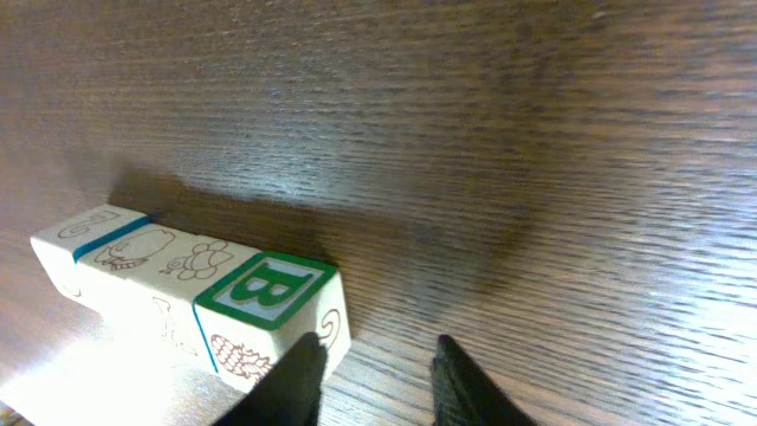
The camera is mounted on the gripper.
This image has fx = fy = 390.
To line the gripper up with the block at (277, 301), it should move 0.026 m to the left and 0.006 m up.
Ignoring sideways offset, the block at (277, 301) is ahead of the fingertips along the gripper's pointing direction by 0.012 m.
